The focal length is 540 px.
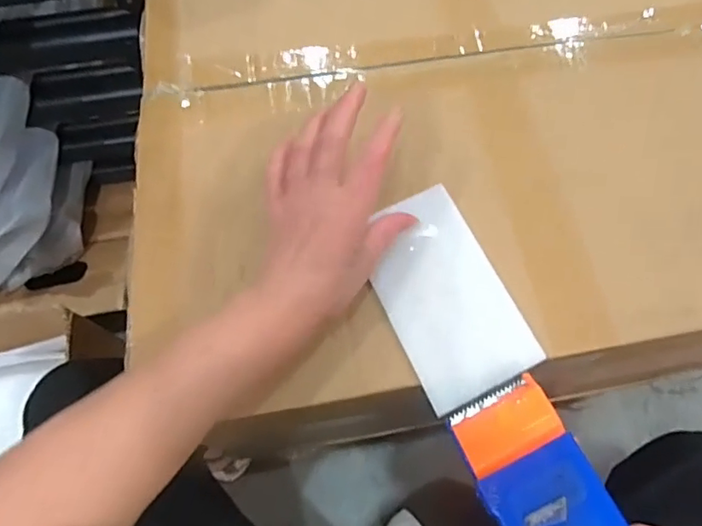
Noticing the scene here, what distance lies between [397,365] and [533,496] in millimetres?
110

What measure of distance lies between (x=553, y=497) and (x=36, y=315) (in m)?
0.611

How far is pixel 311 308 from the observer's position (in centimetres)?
31.6

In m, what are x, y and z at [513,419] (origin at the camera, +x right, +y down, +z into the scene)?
(0.093, 0.088, 0.303)

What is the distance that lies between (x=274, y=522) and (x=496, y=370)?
0.621 metres

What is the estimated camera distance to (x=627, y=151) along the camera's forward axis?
0.403 m

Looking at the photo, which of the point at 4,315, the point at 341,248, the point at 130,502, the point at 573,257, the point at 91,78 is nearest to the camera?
the point at 130,502

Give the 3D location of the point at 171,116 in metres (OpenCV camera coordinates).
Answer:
(-0.141, -0.119, 0.443)

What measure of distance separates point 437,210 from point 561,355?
0.129m

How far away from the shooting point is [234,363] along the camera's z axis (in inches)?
11.55

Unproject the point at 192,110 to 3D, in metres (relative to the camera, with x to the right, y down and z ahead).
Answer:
(-0.126, -0.125, 0.445)

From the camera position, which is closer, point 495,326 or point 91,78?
point 495,326

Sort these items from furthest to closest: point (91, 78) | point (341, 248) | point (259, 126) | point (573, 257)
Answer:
point (91, 78) → point (259, 126) → point (573, 257) → point (341, 248)

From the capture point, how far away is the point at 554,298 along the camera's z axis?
0.363m

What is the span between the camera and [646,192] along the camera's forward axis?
390 millimetres

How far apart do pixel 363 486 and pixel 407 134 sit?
2.008 feet

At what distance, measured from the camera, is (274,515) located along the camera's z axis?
2.774 feet

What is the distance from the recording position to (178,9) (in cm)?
49.2

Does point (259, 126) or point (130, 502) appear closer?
point (130, 502)

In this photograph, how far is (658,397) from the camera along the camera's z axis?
0.868 m

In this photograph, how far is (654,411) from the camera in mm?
870

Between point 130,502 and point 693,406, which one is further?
point 693,406

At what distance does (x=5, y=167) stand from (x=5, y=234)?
90 mm
